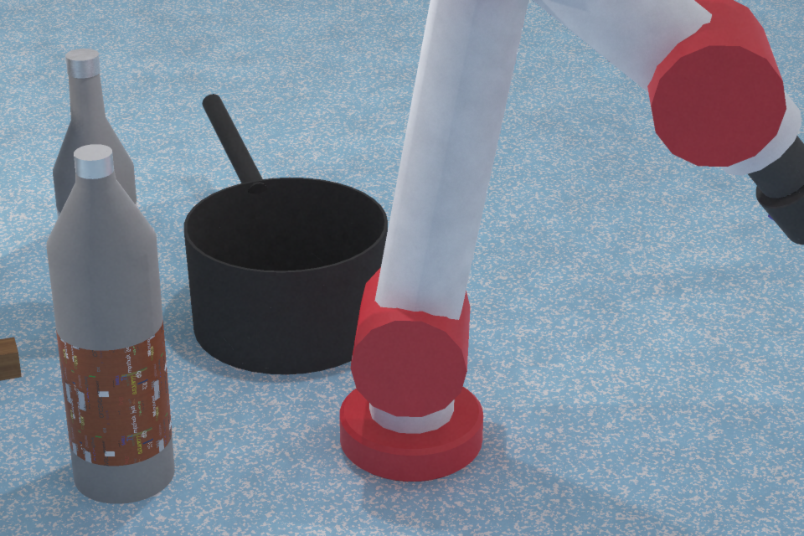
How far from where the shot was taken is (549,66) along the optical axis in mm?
2240

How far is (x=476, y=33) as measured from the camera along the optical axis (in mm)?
1229

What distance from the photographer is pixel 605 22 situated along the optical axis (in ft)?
3.93

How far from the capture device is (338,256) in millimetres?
1699

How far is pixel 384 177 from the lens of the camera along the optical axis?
1936 millimetres

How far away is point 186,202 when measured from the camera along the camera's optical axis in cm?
187.6

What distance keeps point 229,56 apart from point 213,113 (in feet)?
1.71

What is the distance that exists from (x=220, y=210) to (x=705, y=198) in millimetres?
592

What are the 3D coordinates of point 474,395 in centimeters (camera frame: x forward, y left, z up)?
(147.2, -6.6, -11.6)

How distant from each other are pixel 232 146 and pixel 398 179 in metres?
0.43

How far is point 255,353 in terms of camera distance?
1551 mm

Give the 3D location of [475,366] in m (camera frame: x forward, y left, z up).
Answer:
(1.574, -0.071, -0.096)

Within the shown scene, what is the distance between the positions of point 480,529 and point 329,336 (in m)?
0.28

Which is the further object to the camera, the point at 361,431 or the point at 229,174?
the point at 229,174

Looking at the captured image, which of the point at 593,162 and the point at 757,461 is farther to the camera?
the point at 593,162

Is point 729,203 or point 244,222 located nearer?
point 244,222

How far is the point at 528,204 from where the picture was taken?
1.88 metres

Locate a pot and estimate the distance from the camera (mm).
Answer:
(281, 239), 1703 mm
